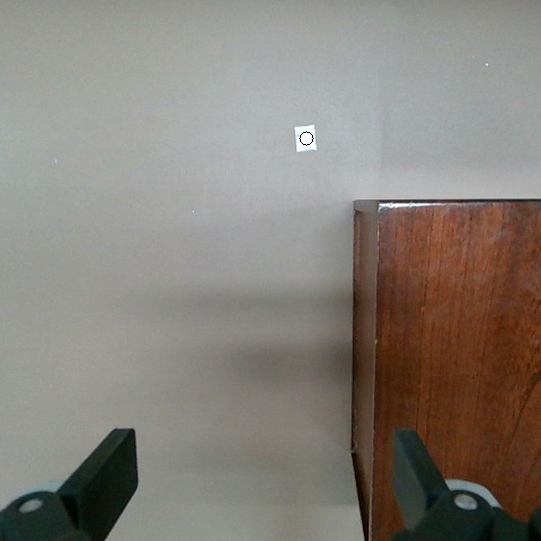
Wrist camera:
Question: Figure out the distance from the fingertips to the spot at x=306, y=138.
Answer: 43.1 cm

